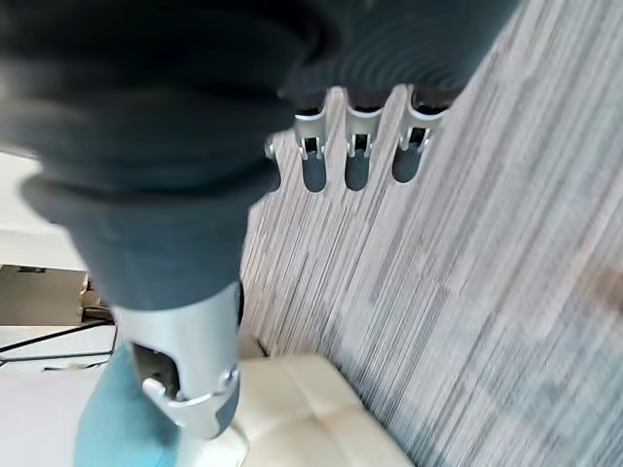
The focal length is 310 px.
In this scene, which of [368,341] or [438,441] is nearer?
[438,441]

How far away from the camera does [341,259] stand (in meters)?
0.961

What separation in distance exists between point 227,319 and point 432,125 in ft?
0.375

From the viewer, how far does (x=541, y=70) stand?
23.30 inches

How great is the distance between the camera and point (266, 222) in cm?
136.9

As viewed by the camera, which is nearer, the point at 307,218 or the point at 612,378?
the point at 612,378

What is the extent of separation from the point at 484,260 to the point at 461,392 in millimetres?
275

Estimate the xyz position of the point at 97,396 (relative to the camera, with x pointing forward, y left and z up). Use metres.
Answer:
(0.632, 0.409, -0.304)

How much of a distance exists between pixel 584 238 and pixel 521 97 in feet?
1.006

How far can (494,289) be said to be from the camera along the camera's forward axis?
60.9 centimetres

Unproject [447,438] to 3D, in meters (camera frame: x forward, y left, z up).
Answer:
(0.648, -0.315, -0.400)

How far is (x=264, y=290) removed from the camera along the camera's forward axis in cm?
129.7

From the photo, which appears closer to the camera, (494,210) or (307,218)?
(494,210)

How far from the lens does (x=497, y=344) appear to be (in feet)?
1.941

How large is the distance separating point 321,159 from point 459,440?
713mm

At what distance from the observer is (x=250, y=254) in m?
1.436

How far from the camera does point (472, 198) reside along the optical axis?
0.665m
